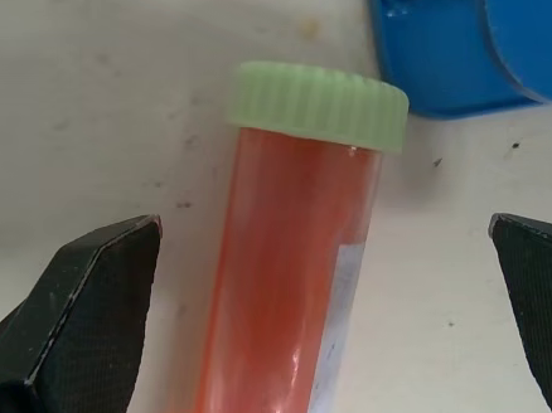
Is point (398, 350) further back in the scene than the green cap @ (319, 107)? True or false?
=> True
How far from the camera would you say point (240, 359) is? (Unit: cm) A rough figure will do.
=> Roughly 10 centimetres.
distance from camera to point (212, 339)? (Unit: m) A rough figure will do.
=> Depth: 0.11 metres.
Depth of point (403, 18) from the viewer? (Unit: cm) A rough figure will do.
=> Its depth is about 11 centimetres.
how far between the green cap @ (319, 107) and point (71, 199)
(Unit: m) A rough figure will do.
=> That's roughly 0.06 metres.
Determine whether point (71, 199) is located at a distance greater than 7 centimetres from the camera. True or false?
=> True
